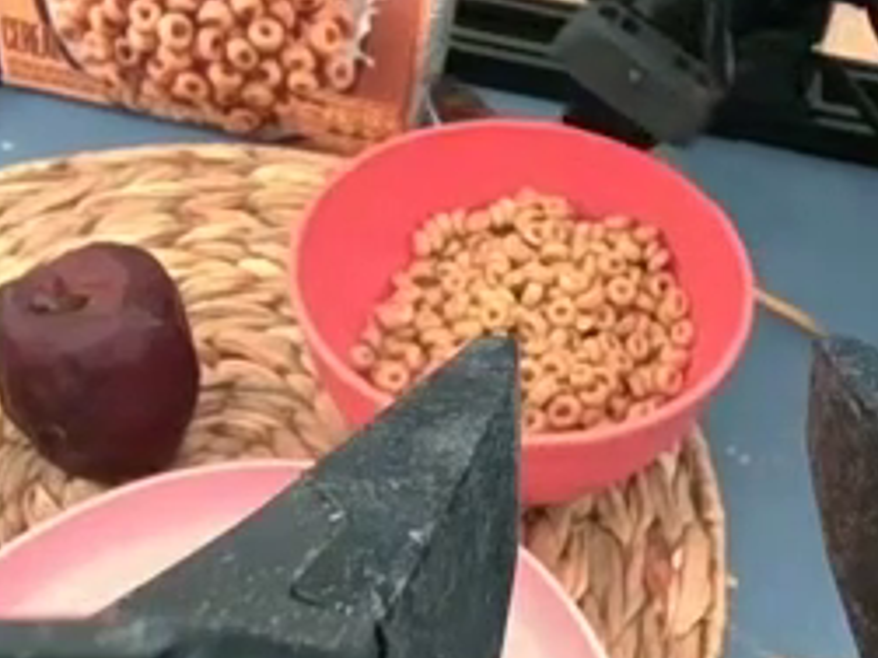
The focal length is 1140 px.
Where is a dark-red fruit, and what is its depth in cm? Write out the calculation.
Location: (92, 355)
Edge pixels: (65, 255), (121, 479)
Apparent span = sqrt((121 - 65)^2 + (479 - 255)^2) = 231 px
Actual span ≈ 7.0 cm
Distance from the camera = focal length * actual span / apparent span = 1140 * 7.0 / 231 = 34.5 cm
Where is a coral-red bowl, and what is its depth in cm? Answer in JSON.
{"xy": [442, 169], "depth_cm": 42.0}
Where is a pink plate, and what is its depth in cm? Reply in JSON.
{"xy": [75, 565], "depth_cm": 31.8}
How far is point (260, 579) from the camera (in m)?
0.06
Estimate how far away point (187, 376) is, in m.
0.35
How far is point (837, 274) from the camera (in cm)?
51.1
